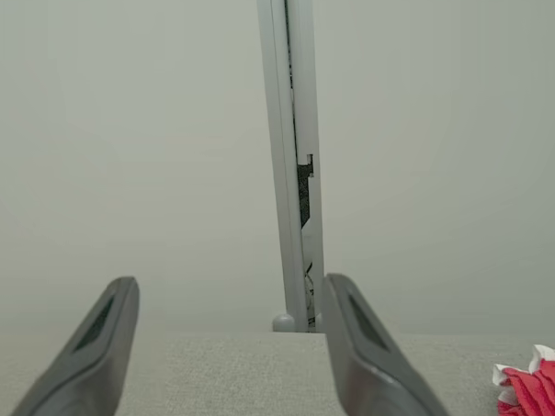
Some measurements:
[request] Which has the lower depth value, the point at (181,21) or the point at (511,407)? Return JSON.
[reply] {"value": "point at (511,407)"}
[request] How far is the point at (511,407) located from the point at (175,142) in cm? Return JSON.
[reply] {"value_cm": 54.1}
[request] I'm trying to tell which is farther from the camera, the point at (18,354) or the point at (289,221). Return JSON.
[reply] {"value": "point at (289,221)"}
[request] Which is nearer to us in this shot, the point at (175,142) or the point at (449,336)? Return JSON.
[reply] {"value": "point at (449,336)"}
